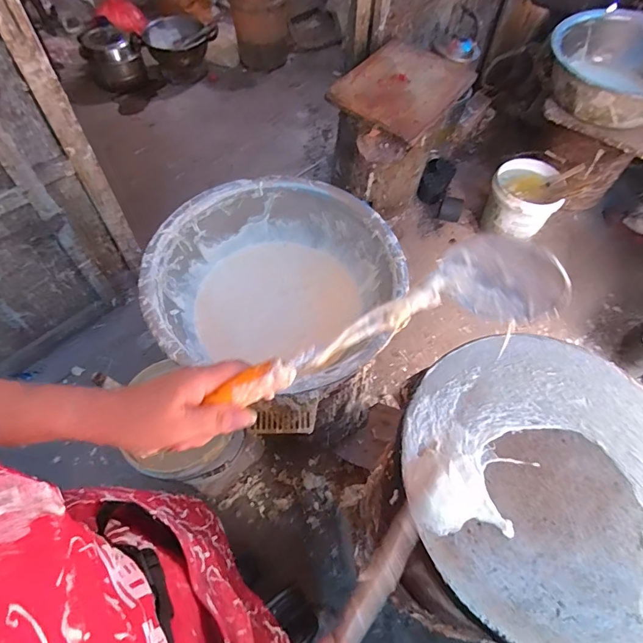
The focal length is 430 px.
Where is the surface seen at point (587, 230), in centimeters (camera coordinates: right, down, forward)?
(122.4, -41.8, 197.9)

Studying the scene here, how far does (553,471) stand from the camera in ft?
1.632

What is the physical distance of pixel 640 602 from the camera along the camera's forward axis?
1.427 ft

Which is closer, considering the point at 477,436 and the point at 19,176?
the point at 477,436

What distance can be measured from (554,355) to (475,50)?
1.556 m

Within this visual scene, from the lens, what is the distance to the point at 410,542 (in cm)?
40.9

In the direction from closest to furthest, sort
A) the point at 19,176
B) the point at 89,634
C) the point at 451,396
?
1. the point at 89,634
2. the point at 451,396
3. the point at 19,176

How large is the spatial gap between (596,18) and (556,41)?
0.214 m

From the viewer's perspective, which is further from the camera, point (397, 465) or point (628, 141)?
point (628, 141)

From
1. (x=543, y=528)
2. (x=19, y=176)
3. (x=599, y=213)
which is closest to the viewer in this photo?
(x=543, y=528)

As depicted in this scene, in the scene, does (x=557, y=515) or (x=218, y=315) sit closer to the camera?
(x=557, y=515)

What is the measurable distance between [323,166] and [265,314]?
123.6 cm

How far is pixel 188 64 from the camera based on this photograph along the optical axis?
7.726ft

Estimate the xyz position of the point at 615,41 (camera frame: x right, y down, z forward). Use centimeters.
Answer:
(113.9, -108.5, 166.5)

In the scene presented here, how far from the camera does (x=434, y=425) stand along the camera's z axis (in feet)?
1.724

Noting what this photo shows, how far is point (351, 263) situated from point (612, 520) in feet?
2.183

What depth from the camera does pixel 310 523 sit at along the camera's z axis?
121.6 centimetres

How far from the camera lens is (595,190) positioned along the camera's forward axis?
1.749 metres

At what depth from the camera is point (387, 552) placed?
411mm

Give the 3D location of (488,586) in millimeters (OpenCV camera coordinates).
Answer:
(172, 273, 443)

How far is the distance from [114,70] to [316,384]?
97.93 inches

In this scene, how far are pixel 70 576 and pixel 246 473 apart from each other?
108.0cm

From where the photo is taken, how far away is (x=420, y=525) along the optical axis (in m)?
0.469
